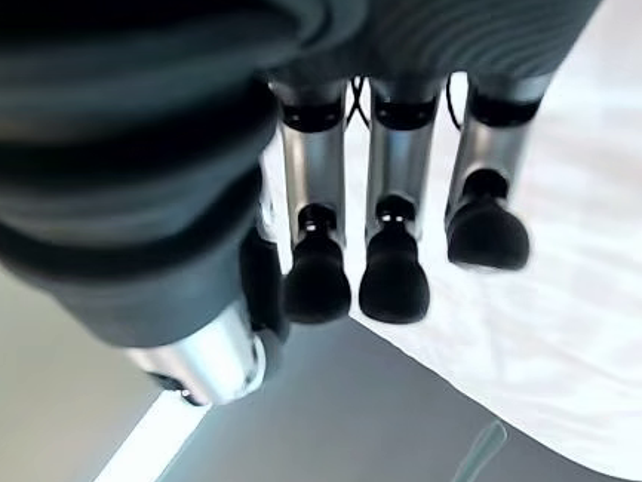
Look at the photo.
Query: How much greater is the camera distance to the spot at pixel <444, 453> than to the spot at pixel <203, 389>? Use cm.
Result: 71.2
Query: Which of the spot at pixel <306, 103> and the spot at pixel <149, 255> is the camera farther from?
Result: spot at pixel <306, 103>
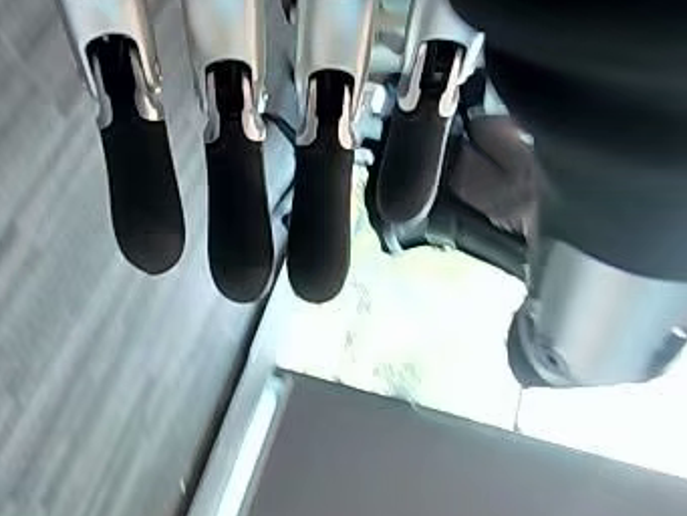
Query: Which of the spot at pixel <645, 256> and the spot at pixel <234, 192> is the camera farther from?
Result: spot at pixel <234, 192>
